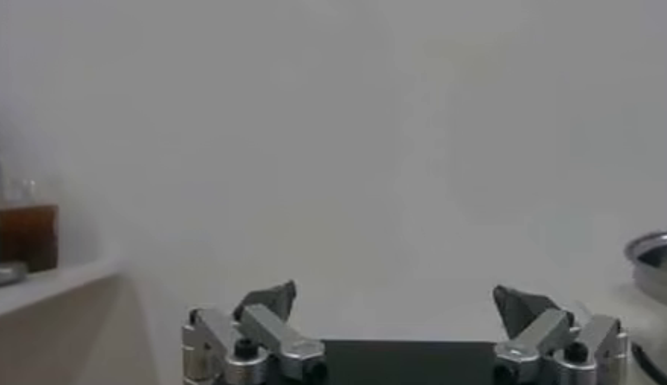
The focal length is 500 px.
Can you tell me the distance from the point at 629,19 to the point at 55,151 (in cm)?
81.9

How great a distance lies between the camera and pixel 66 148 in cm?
76.2

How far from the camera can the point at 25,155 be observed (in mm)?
775

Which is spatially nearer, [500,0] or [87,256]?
[500,0]

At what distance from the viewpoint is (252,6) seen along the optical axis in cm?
69.0

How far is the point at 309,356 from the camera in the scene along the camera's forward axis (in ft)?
0.504

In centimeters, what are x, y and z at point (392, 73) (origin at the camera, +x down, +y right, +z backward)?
(-15.9, 8.0, -66.0)

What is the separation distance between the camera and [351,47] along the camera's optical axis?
26.31 inches

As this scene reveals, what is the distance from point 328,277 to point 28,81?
20.75 inches

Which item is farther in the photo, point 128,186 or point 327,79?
point 128,186

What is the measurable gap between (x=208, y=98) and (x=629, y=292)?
1.885 feet

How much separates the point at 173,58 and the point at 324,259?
1.156ft

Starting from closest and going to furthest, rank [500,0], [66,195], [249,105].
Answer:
[500,0]
[249,105]
[66,195]

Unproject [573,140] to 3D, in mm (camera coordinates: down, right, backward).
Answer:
(-67, 312, -621)

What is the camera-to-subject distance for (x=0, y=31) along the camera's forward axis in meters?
0.766

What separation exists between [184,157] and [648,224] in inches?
24.90

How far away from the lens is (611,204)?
0.618 metres

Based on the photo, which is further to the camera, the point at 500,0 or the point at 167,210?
the point at 167,210

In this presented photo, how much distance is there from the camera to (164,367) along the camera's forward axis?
0.763 meters

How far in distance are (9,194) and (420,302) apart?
562 millimetres

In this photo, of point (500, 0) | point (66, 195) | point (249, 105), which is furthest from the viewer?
point (66, 195)

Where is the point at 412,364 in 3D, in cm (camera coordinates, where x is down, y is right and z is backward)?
(5.5, 2.6, -16.0)

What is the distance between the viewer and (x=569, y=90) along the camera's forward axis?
0.618 metres
